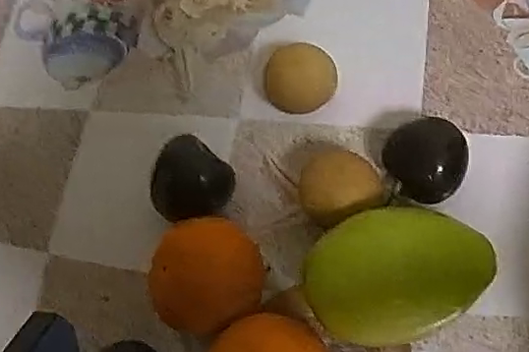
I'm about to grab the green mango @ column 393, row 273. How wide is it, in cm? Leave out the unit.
5
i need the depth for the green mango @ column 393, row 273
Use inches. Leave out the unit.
6
